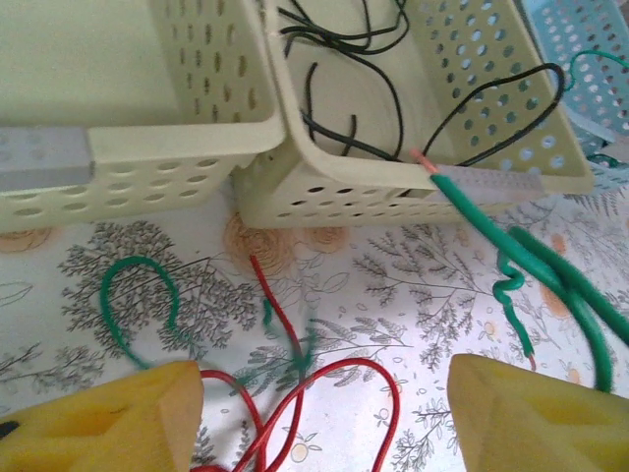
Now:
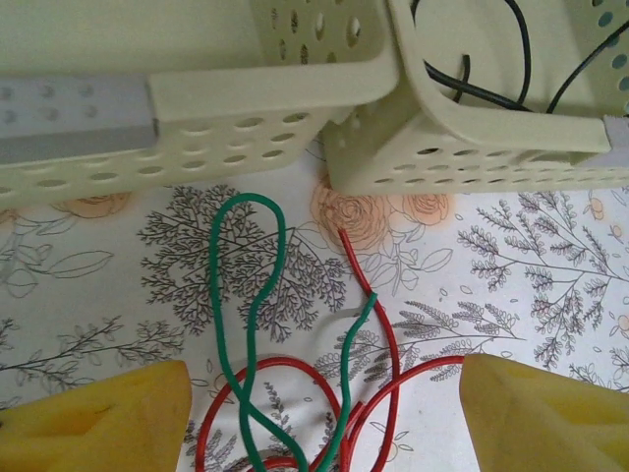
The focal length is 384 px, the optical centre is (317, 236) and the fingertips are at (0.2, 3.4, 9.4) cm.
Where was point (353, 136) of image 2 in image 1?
[256, 178]
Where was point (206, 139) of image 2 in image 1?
[132, 179]
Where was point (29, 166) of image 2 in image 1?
out of view
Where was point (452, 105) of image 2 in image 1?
[324, 155]
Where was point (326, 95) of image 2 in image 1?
[232, 146]
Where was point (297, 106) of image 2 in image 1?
[209, 154]
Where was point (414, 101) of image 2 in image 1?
[296, 151]
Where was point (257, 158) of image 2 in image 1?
[175, 197]
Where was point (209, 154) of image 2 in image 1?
[133, 193]
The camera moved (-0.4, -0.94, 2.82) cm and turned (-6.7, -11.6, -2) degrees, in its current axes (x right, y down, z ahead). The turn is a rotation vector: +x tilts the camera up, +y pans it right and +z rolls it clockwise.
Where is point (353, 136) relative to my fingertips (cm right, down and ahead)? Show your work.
Match in image 1: (256, 178)
Lens distortion: small
With the camera's turn undone = (256, 178) rotated by (6.7, 11.6, 2) degrees = (337, 131)
Shift in x = 337 − 353 = -16 px
Pixels from centre = 337 − 317 = 20 px
Depth = (focal length × move right − pixels from centre × move ahead) / shift = (384 × (-0.4) − 20 × 2.82) / (-16) = (-153.6 − 56.4) / (-16) = -210 / (-16) = 13.1 cm
Right of the camera = (x − centre x) × depth / focal length = (353 − 317) × 13.1 / 384 = 1.2 cm
Down from the camera = (y − centre y) × depth / focal length = (136 − 236) × 13.1 / 384 = -3.4 cm
Offset = (right, down, depth) − fingertips = (1.2, -3.4, 13.1) − (0.2, 3.4, 9.4) = (1.0, -6.8, 3.7) cm
Between the fingers? no
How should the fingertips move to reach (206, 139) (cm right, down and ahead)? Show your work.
Match in image 1: (132, 179)
Lens distortion: small, but the parallax is too slight for a reliable depth
Estimated depth ≈ 11.6 cm
Right of the camera = (x − centre x) × depth / focal length = (206 − 317) × 11.6 / 384 = -3.4 cm
Down from the camera = (y − centre y) × depth / focal length = (139 − 236) × 11.6 / 384 = -2.9 cm
Offset = (right, down, depth) − fingertips = (-3.4, -2.9, 11.6) − (0.2, 3.4, 9.4) = (-3.6, -6.3, 2.2) cm
Between the fingers? no
